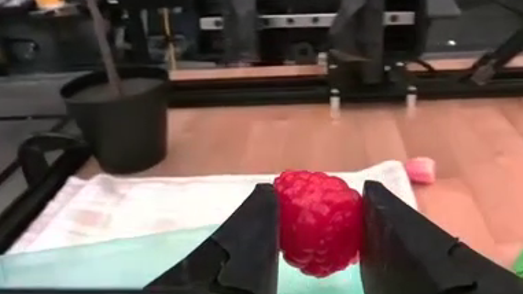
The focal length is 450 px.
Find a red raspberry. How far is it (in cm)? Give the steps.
Position in the image: (321, 205)
Edge pixels: (315, 172), (326, 275)
Apparent span = sqrt((326 - 315)^2 + (275 - 172)^2) = 104 px
True span: about 2.4 cm
Depth = focal length * true span / apparent span = 450 * 2.4 / 104 = 10.4 cm
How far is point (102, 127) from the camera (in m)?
0.468
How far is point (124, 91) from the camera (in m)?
0.499
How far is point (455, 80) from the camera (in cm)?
62.9
